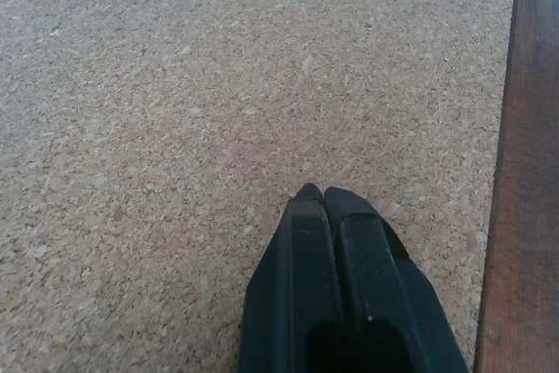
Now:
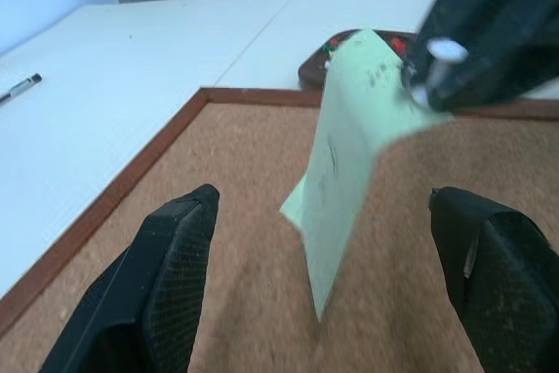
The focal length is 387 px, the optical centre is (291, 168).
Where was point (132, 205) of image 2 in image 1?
out of view
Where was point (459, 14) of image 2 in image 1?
out of view
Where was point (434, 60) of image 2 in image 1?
moved
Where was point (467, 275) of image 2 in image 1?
on the gripper
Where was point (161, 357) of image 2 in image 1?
on the gripper
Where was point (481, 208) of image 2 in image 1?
on the gripper
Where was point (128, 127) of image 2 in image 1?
out of view
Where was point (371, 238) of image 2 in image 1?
out of view
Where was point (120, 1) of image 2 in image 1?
out of view
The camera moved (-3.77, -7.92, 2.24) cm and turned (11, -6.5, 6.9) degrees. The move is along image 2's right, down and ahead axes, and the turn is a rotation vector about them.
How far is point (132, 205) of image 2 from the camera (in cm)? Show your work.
Same point in image 1: out of view, so can't triangulate
Estimated depth ≈ 22.3 cm
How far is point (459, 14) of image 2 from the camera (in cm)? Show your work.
Same point in image 1: out of view, so can't triangulate
Estimated depth ≈ 9.6 cm
